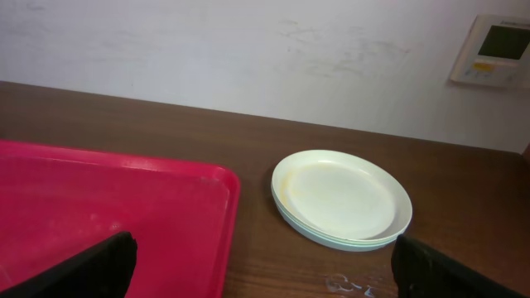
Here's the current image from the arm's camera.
What's the approach-axis offset to the white plate seen at <337, 193> from the fingertips (centimetres)? Leave out the unit.
25.9
What's the horizontal offset of the white plate seen at <337, 193> from the tool tip in this view (centimetres)? Leave out the unit. Use signs: + is right.
10.8
